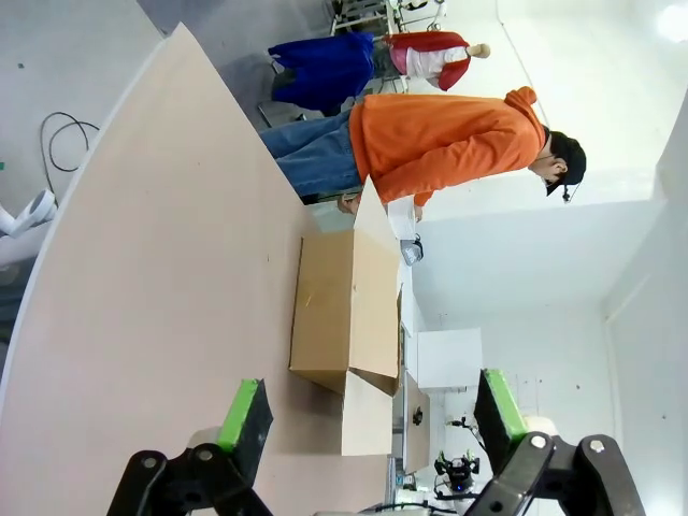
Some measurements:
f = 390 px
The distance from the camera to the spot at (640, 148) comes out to 199.2cm.
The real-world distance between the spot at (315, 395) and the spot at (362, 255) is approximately 27.3cm.
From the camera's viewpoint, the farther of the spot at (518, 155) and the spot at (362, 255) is the spot at (518, 155).
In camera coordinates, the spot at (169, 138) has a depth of 38.4cm.
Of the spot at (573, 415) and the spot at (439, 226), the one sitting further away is the spot at (573, 415).
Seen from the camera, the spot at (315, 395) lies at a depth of 69.6cm.
